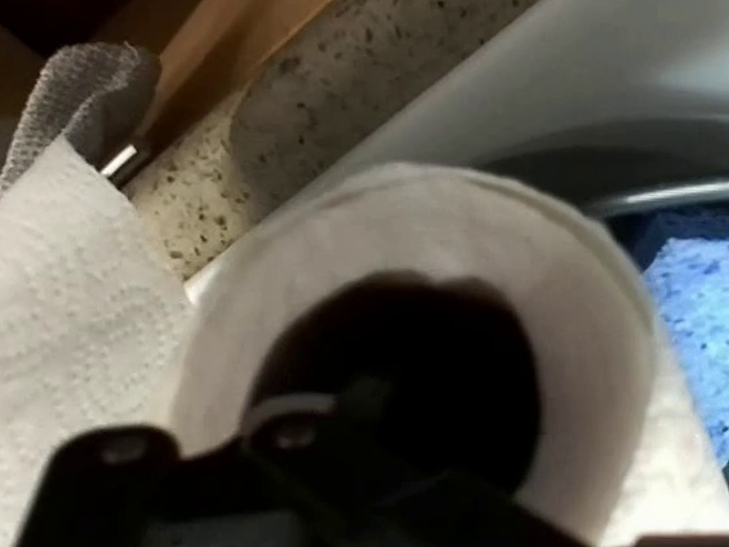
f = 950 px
Prompt: Who's farther from the camera here, the surface at (145,546) or the surface at (245,76)?
Response: The surface at (245,76)

Prompt: Nearer to camera: the surface at (324,169), or the surface at (209,408)?
Response: The surface at (209,408)

Prompt: Which is nearer to the camera, would you say: the surface at (315,431) or the surface at (253,138)?
Response: The surface at (315,431)

Prompt: Could you tell me how far apart the surface at (324,169) and the surface at (209,408) really are? Give it in cm. Say it as you would aloud.
Response: Sixteen centimetres

Prompt: Does the surface at (647,58) lie beyond 60 centimetres of the camera? Yes or no?
Response: No

